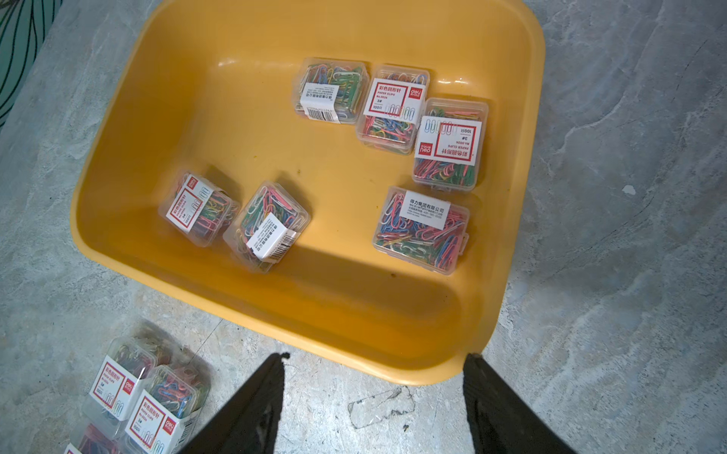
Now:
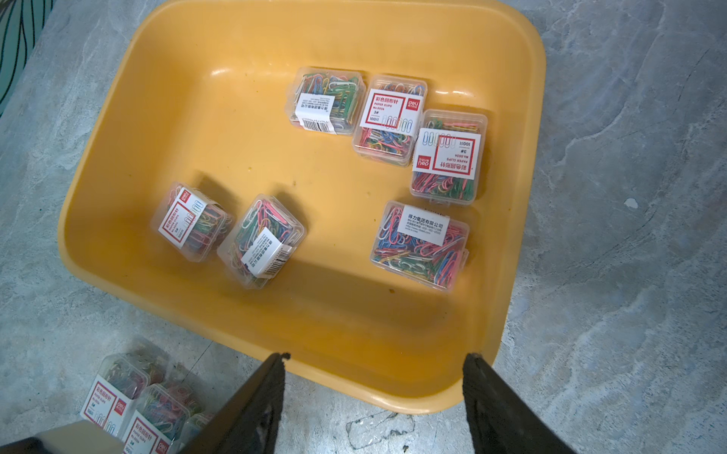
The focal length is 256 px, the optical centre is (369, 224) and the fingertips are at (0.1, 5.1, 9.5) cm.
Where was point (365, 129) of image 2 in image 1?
[368, 117]
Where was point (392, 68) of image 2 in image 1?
[396, 58]
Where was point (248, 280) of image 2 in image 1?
[253, 264]
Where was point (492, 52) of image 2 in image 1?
[494, 41]
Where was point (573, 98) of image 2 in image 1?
[573, 88]
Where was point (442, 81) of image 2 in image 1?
[445, 71]
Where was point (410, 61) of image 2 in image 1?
[413, 52]
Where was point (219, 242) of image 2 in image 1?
[225, 228]
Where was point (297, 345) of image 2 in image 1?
[302, 324]
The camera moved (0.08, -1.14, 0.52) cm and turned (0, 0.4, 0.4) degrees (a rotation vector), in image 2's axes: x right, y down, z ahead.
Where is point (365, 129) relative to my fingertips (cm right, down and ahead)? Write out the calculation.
Match in image 1: (368, 117)
Lens distortion: small, but non-square pixels can throw off triangulation
Estimated depth ≈ 22.0 cm
Right of the camera ≈ -0.3 cm
Down from the camera ≈ -7.7 cm
From the fingertips = (right, down, depth) − fingertips = (-0.3, -7.7, 22.0) − (0.1, 5.1, 9.5) = (-0.4, -12.8, 12.5) cm
Between the fingers? no
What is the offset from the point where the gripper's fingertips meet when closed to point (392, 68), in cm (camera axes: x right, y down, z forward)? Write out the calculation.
Match in image 1: (396, 58)
Lens distortion: small, but non-square pixels can throw off triangulation
Estimated depth ≈ 23.4 cm
Right of the camera ≈ 2.2 cm
Down from the camera ≈ -13.4 cm
From the fingertips = (right, down, depth) − fingertips = (2.2, -13.4, 23.4) − (0.1, 5.1, 9.5) = (2.1, -18.5, 13.9) cm
Between the fingers? no
